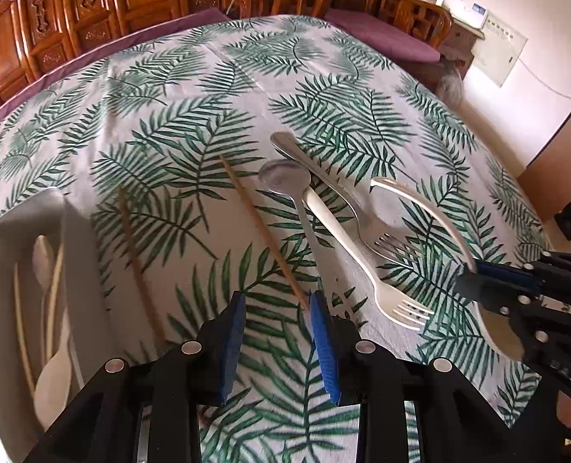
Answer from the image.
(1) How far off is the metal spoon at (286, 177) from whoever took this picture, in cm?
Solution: The camera is 22.0 centimeters from the metal spoon at (286, 177).
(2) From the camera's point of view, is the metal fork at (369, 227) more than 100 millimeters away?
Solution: yes
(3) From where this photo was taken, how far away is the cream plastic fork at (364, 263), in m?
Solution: Around 0.186 meters.
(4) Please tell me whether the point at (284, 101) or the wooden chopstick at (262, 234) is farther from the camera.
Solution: My answer is the point at (284, 101).
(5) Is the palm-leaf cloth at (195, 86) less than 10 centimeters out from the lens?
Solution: no
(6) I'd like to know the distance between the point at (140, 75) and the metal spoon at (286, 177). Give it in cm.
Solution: Approximately 30.8 centimeters.
